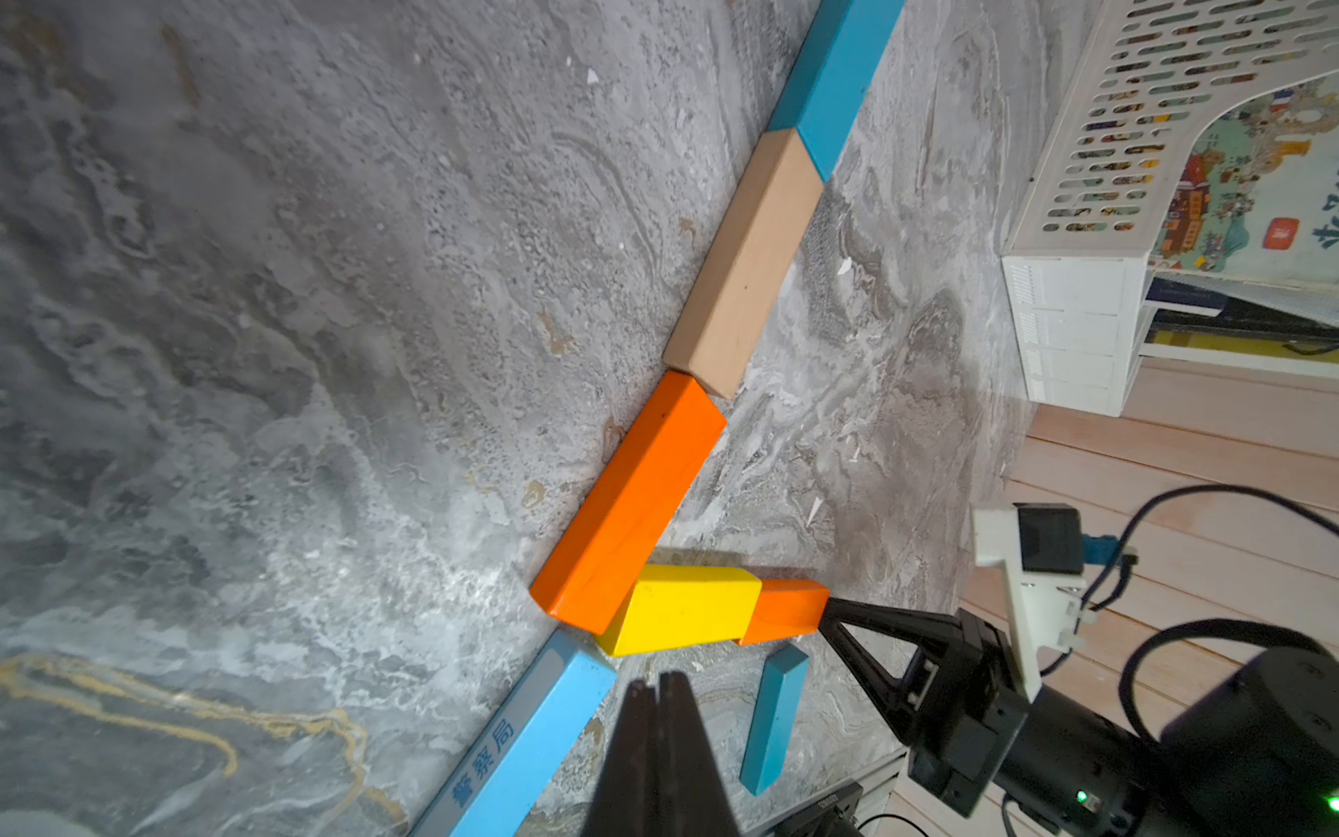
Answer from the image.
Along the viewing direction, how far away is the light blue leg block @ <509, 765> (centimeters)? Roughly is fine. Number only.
16
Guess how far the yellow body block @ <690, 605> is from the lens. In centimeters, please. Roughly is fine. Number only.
20
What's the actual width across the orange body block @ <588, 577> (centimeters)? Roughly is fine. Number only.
3
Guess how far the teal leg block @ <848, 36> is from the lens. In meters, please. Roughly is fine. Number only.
0.17
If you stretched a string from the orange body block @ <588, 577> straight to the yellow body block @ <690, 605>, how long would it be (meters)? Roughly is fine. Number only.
0.06
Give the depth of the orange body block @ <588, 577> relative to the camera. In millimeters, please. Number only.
157
